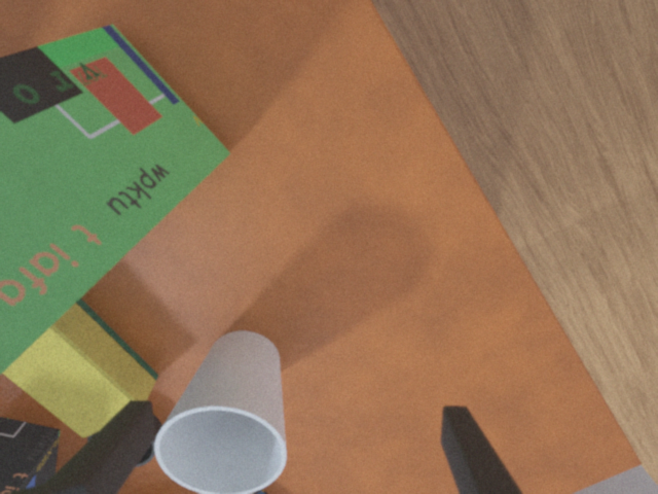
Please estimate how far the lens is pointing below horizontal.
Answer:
approximately 65°
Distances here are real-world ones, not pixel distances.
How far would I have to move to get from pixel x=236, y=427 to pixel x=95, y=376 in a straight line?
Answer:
approximately 11.4 cm
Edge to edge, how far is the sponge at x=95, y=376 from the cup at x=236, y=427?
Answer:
approximately 4.2 cm
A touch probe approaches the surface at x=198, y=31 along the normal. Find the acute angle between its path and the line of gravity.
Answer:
approximately 0°
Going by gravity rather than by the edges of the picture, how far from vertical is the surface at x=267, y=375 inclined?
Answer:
approximately 8°
